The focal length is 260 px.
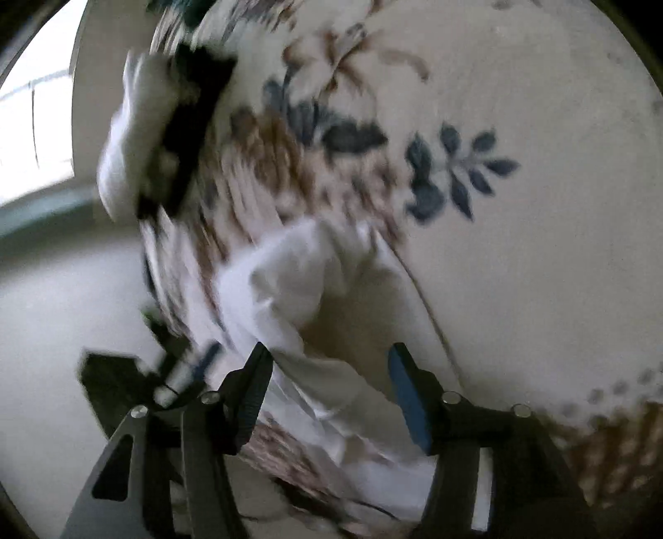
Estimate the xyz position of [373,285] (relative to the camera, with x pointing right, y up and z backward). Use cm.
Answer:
(2.9, -0.3, -17.2)

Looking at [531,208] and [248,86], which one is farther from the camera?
[248,86]

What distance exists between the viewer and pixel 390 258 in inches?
6.22

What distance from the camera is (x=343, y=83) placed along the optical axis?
0.148 m

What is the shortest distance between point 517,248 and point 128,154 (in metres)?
0.453

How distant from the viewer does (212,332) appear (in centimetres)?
41.1

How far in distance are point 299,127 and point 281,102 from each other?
43 millimetres

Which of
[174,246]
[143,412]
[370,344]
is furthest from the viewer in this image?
[174,246]

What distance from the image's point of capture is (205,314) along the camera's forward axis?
41.5cm

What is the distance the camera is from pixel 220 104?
0.265 meters

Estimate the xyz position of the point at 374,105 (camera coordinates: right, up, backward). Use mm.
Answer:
(29, 116, -139)

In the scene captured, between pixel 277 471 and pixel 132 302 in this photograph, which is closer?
pixel 277 471

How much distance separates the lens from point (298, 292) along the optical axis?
0.521ft

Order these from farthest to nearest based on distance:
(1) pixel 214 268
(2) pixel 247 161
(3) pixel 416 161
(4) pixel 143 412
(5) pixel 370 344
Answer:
(1) pixel 214 268, (2) pixel 247 161, (5) pixel 370 344, (3) pixel 416 161, (4) pixel 143 412

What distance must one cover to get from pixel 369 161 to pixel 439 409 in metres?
0.147

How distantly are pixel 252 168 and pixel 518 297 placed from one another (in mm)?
257

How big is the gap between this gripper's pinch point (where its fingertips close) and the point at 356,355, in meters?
0.074

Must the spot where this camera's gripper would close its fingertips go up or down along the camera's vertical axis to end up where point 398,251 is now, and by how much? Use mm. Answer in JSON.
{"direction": "up", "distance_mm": 54}

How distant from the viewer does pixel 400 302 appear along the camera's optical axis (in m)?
0.160

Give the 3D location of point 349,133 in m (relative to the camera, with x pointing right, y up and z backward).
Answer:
(0.013, 0.104, -0.158)

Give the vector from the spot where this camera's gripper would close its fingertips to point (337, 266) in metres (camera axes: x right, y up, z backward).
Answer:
(0.003, 0.045, -0.039)

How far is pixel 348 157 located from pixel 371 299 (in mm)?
102

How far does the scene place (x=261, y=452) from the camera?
42.9cm

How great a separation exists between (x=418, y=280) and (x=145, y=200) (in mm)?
443

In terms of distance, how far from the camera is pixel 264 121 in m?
0.215

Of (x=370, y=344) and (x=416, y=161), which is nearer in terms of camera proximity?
(x=416, y=161)

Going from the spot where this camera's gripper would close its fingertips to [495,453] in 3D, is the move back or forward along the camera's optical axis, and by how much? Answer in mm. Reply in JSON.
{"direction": "back", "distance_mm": 76}
